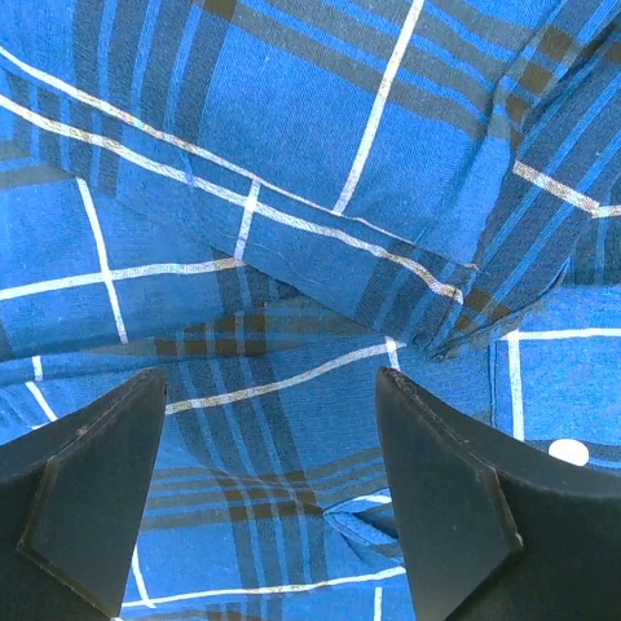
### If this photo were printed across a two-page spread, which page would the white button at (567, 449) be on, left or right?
Right

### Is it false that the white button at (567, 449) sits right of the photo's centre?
No

